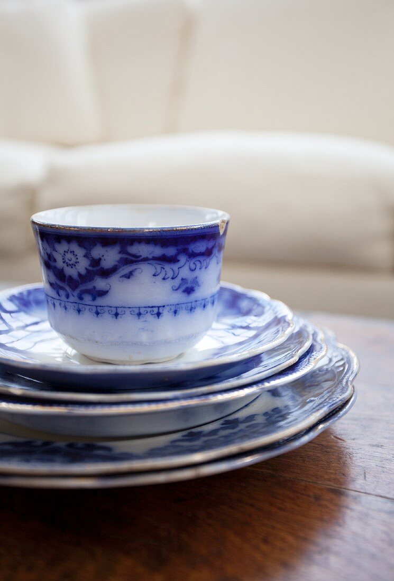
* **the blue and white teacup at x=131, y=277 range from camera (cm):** 34.5
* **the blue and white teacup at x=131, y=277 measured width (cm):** 7.8
